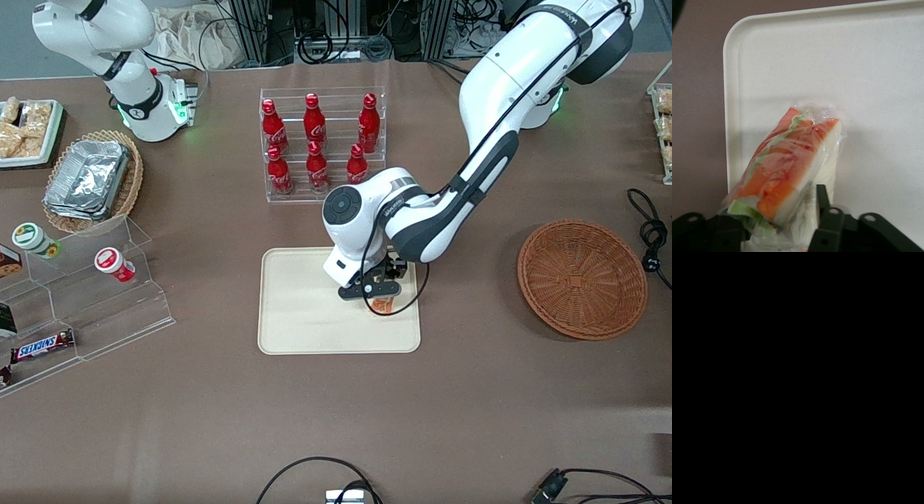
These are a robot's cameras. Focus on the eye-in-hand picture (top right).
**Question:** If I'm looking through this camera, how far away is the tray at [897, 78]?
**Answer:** Around 18.0 centimeters

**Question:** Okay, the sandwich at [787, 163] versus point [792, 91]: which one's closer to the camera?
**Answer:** The sandwich at [787, 163]

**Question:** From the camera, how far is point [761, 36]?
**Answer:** Around 20.9 centimeters

